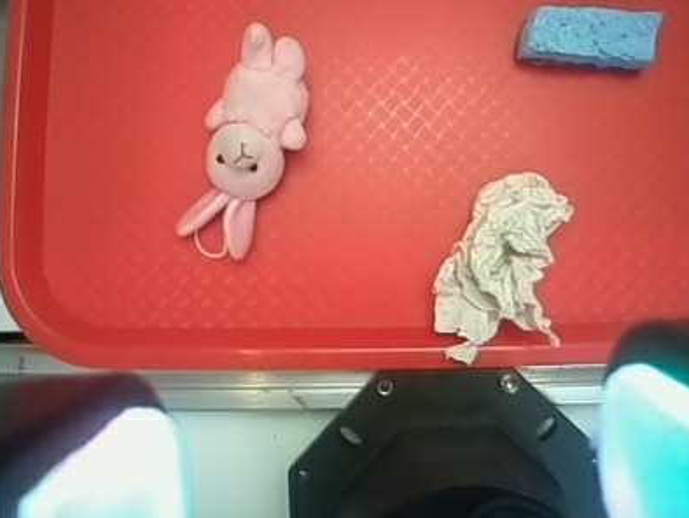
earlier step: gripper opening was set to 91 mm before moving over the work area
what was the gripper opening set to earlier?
91 mm
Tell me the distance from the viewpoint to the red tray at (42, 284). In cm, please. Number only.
30.6
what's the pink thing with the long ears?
a plush bunny
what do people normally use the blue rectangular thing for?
wiping and cleaning
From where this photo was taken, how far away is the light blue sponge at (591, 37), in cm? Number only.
26.5
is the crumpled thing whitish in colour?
yes, it's off-white
